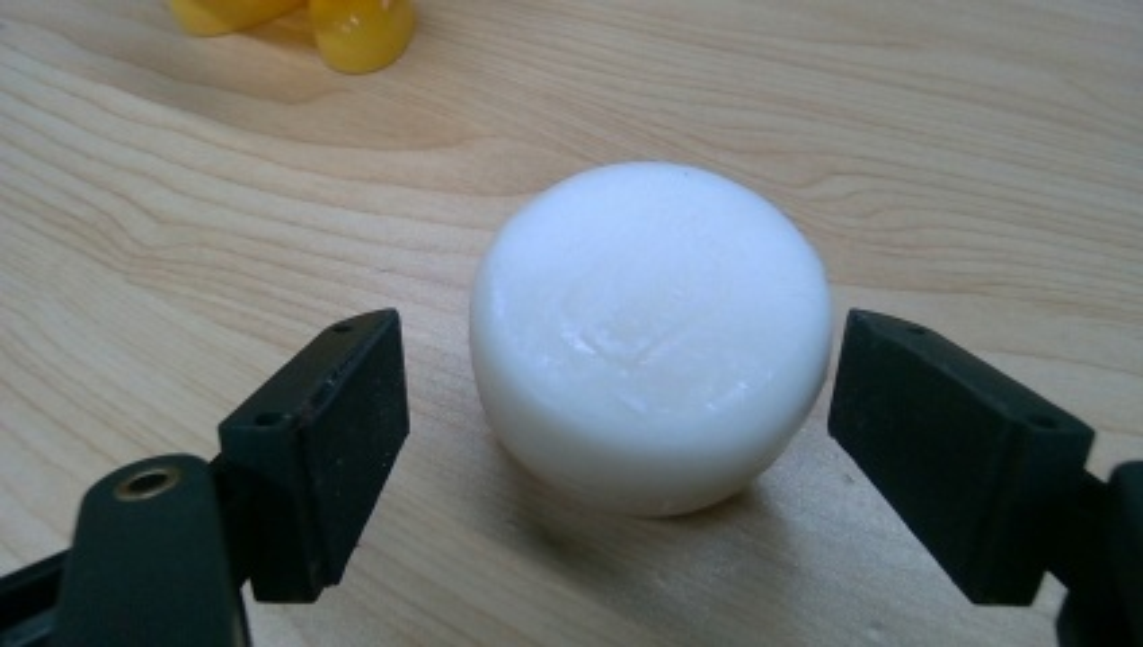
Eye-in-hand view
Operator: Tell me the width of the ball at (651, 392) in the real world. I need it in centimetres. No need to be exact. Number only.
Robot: 6
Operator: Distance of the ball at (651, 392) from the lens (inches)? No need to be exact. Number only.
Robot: 4
